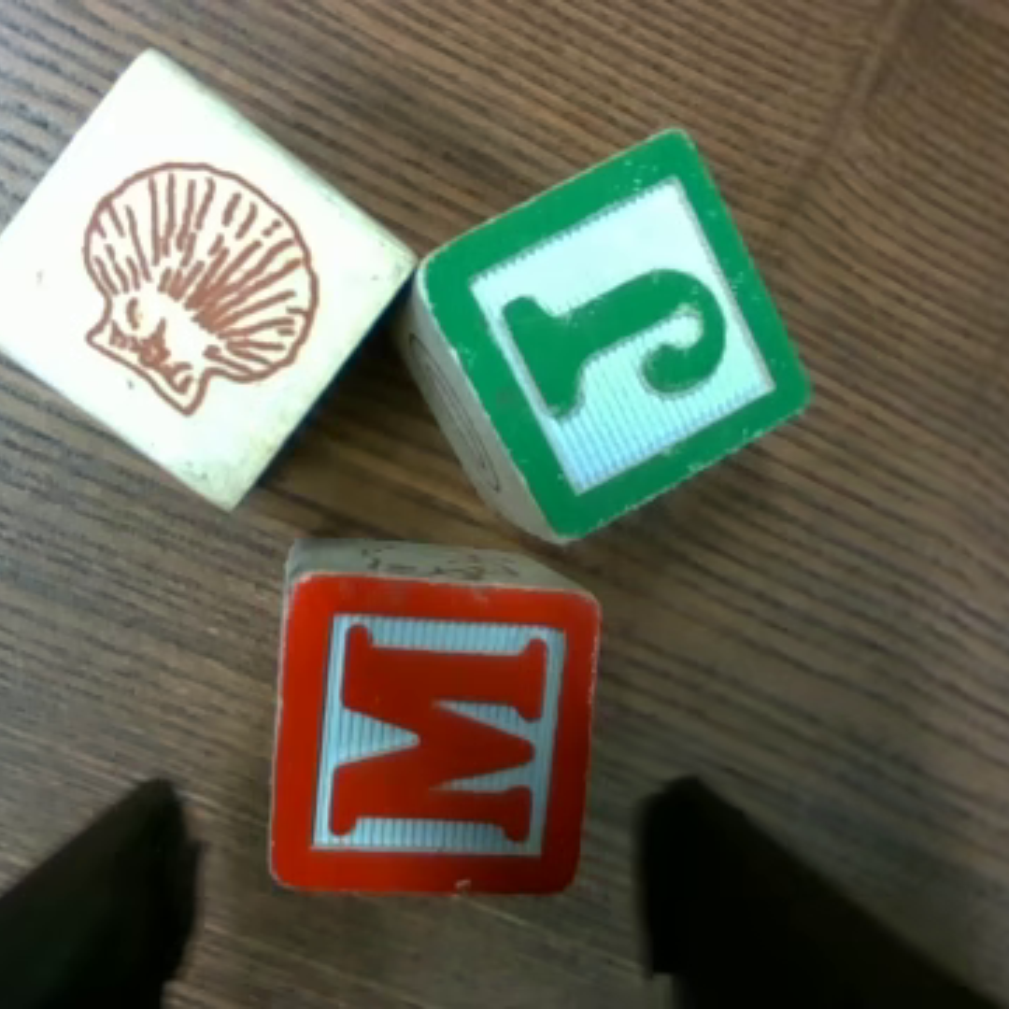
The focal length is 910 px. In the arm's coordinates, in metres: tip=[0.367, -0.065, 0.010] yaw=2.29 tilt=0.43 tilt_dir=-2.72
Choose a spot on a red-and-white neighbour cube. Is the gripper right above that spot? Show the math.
Red-and-white neighbour cube: pixel (438, 654)
Spot straight below the gripper: (423, 827)
Gap right in the image ≈ 0.000 m
Gap up in the image ≈ 0.020 m
Image right, in the arm's axes = (cos(yaw), sin(yaw)) = (cos(2.29), sin(2.29)) = (-0.659, 0.752)
Image up, in the arm's axes = (-sin(yaw), cos(yaw)) = (-0.752, -0.659)
Move = gap right · image right + gap up · image up = 0.000 · (-0.659, 0.752) + 0.020 · (-0.752, -0.659) = (-0.015, -0.013) m
Target = tip + move = (0.367, -0.065) + (-0.015, -0.013) = (0.352, -0.078) m
Distance to move = √((-0.015)² + (-0.013)²) = 0.01985 m
Lined up (within 0.02 m)? 0.01985 < 0.02, so yes
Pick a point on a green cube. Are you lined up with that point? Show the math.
Green cube: pixel (601, 354)
Spot straight below the gripper: (423, 827)
Gap right in the image ≈ 0.015 m
Gap up in the image ≈ 0.048 m
Image right, in the arm's axes = (cos(yaw), sin(yaw)) = (cos(2.29), sin(2.29)) = (-0.659, 0.752)
Image up, in the arm's axes = (-sin(yaw), cos(yaw)) = (-0.752, -0.659)
Move = gap right · image right + gap up · image up = 0.015 · (-0.659, 0.752) + 0.048 · (-0.752, -0.659) = (-0.046, -0.020) m
Target = tip + move = (0.367, -0.065) + (-0.046, -0.020) = (0.321, -0.085) m
Distance to move = √((-0.046)² + (-0.020)²) = 0.050 m
Lined up (within 0.02 m)? 0.050 ≥ 0.02, so no
